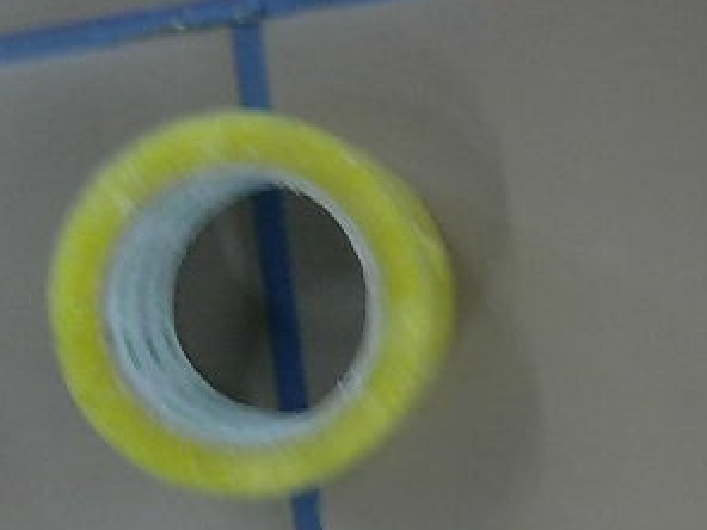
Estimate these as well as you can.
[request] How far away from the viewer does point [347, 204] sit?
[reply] Around 0.318 m
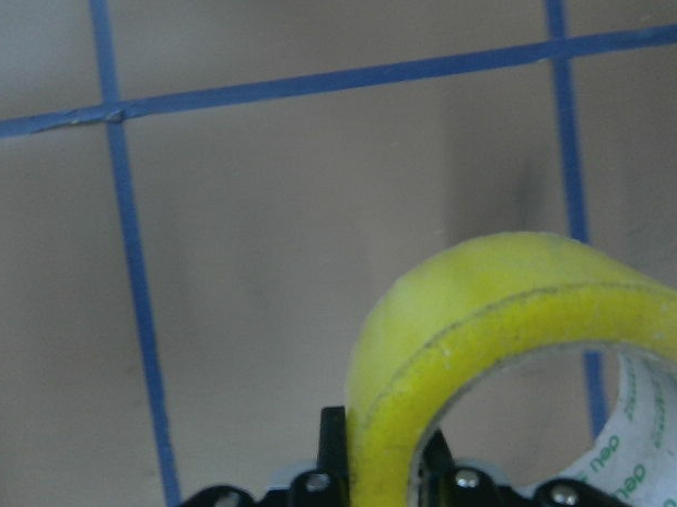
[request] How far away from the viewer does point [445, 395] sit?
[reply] Around 0.128 m
